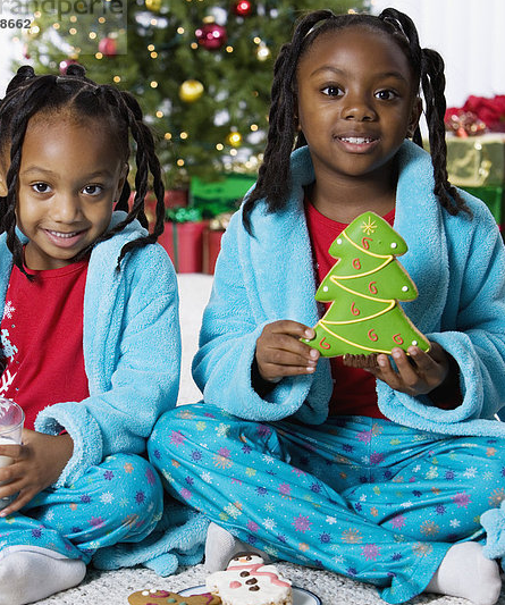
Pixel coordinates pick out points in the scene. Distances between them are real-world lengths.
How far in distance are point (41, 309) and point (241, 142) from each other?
2357 millimetres

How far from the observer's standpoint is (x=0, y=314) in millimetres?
1417

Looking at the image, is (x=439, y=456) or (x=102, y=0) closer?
(x=439, y=456)

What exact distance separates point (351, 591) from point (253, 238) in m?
0.52

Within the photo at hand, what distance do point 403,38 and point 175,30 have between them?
7.89 feet

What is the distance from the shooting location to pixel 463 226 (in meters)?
1.40

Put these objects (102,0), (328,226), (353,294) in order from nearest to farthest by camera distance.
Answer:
(353,294)
(328,226)
(102,0)

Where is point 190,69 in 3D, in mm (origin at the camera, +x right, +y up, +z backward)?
(-228, 851, -3569)

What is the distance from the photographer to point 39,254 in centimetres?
144

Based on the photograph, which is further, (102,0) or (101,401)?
(102,0)

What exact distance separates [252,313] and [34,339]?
1.06 ft

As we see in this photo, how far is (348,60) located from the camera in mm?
1318

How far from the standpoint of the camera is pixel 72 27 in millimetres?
3589

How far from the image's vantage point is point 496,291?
1411mm

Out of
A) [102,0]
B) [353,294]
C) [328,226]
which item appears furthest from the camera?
[102,0]

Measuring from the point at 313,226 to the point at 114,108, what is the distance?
0.34 metres

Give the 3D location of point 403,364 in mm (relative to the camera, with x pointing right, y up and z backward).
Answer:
(188, -78, -1213)

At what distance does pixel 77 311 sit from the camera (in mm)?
1423

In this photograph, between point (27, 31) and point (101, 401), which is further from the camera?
point (27, 31)

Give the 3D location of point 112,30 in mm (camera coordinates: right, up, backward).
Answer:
(-509, 994, -3559)

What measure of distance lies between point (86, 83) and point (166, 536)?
66 centimetres

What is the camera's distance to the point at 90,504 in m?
1.27

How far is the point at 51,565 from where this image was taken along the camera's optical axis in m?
1.23
